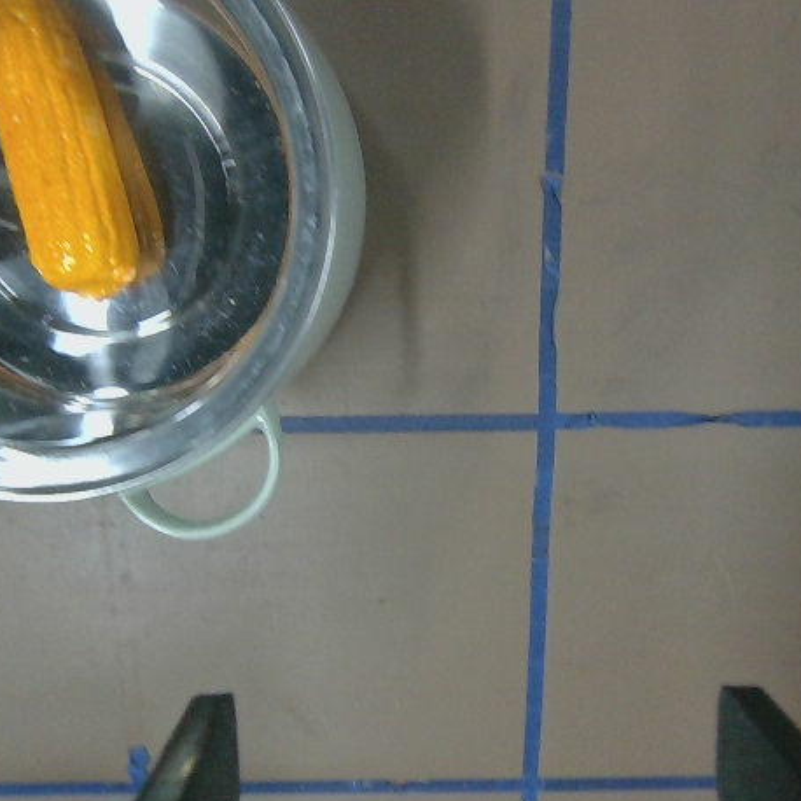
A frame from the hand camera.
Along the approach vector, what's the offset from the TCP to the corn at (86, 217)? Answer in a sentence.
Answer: Moving straight along its axis, the tool tip reaches the level of the corn at (86, 217) after 195 mm.
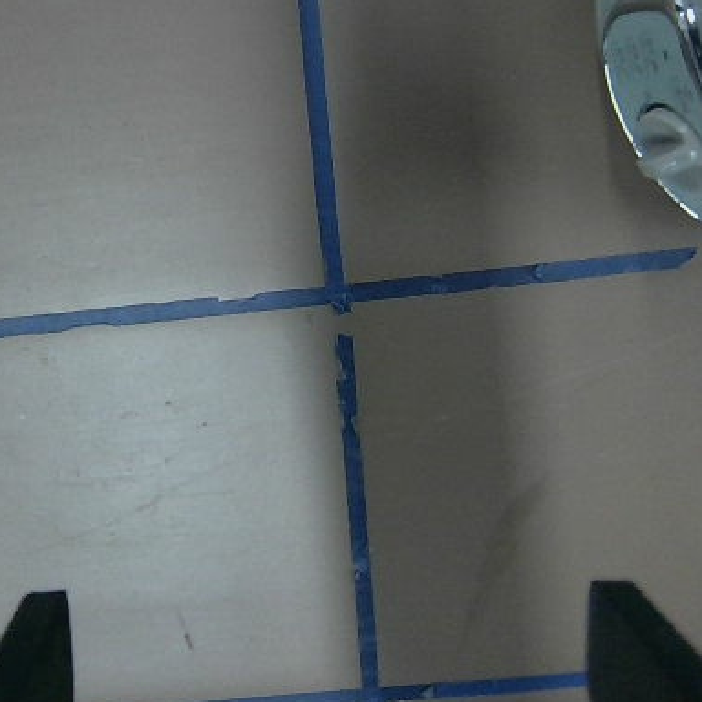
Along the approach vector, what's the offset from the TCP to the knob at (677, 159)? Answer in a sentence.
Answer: Moving straight along its axis, the tool tip reaches the level of the knob at (677, 159) after 192 mm.
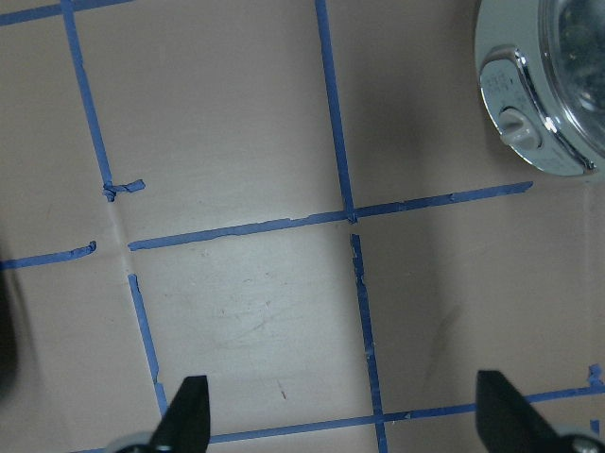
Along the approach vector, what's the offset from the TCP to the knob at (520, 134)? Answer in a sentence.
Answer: Moving straight along its axis, the tool tip reaches the level of the knob at (520, 134) after 200 mm.
